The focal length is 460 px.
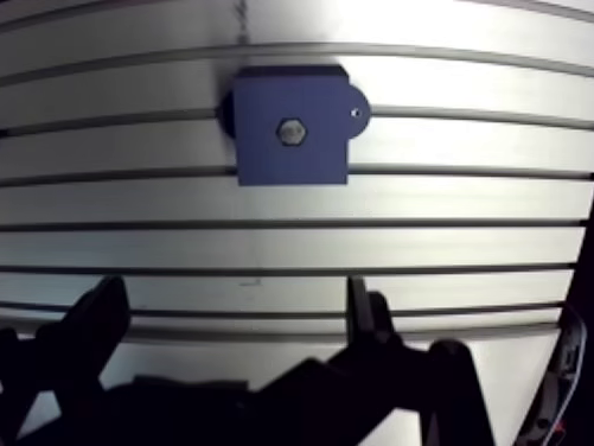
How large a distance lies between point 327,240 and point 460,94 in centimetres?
17.1

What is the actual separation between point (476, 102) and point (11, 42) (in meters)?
0.408

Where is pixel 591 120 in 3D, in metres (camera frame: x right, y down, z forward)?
(0.265, -0.095, 0.342)

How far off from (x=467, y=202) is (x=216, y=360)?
296 millimetres

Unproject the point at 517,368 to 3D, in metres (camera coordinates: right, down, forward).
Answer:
(0.252, 0.166, 0.457)

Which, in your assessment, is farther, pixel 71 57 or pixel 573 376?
pixel 573 376

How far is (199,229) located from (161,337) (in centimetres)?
13.5

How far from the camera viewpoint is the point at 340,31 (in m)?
0.324

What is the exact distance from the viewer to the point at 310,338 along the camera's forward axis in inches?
17.81

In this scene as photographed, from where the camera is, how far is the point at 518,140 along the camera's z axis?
1.169 ft

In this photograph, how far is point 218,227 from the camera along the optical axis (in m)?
0.404

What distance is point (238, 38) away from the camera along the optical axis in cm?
32.9

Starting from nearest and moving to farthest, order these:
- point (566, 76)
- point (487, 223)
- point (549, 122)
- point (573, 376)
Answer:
point (566, 76) < point (549, 122) < point (487, 223) < point (573, 376)

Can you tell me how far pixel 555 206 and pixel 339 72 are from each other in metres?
0.252

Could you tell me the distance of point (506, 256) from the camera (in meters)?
0.407

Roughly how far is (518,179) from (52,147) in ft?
1.388

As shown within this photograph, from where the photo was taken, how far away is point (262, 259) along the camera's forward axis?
0.414 meters

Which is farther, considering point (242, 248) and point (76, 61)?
point (242, 248)

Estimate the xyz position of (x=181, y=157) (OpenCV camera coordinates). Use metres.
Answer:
(-0.097, -0.056, 0.373)

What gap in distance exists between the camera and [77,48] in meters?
0.330

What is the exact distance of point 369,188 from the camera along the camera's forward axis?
381 mm

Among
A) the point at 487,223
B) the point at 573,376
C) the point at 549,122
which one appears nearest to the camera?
the point at 549,122

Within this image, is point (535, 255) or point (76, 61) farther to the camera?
point (535, 255)
